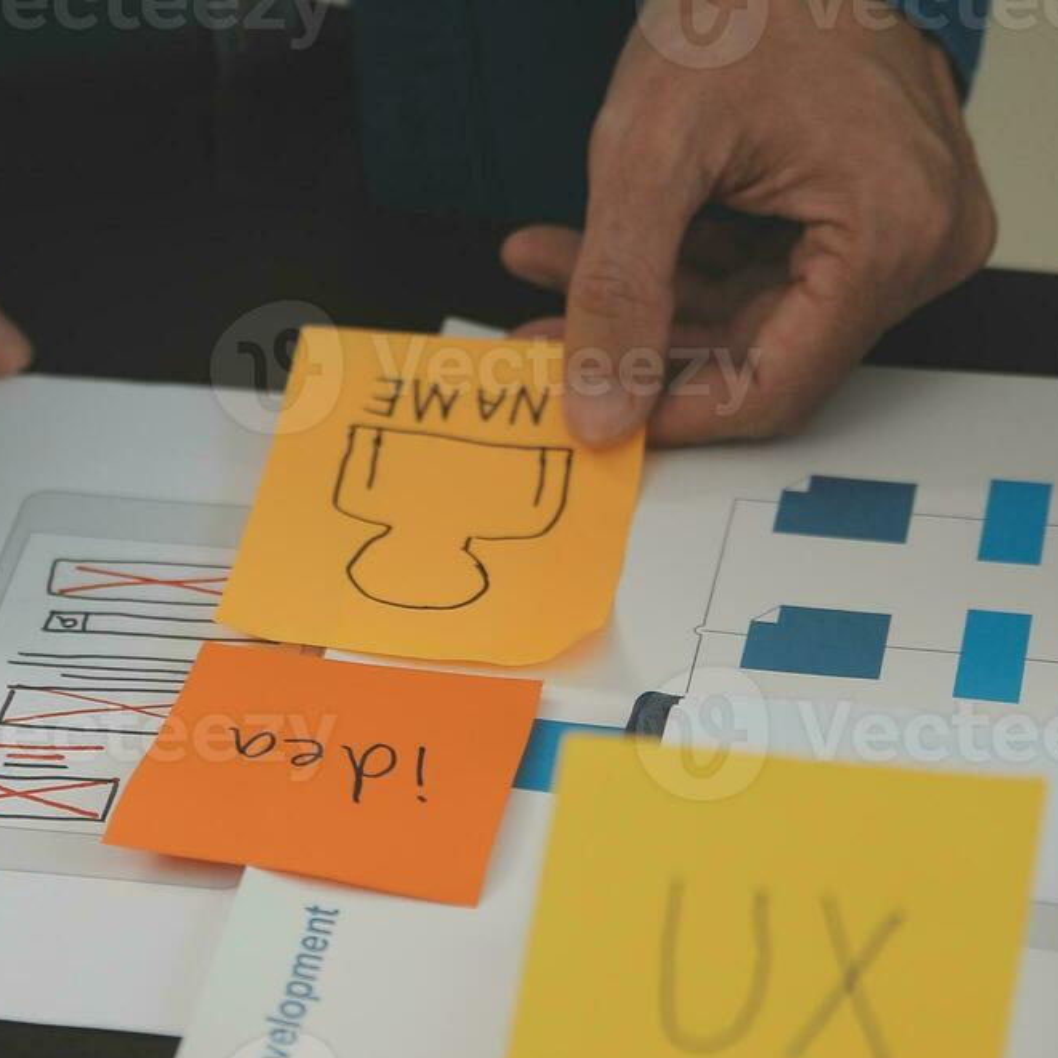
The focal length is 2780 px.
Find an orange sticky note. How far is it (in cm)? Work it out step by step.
Position in the image: (333, 770)
Opposite edges: (136, 770), (512, 770)
Span in the image = 512 − 136 = 376 px
Actual span ≈ 7.1 cm
Depth = focal length × actual span / span in the image = 2780 × 7.1 / 376 = 52.5 cm
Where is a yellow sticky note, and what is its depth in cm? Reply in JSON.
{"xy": [759, 967], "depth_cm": 41.5}
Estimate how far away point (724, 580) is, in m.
0.555
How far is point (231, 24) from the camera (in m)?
0.709
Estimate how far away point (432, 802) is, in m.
0.512
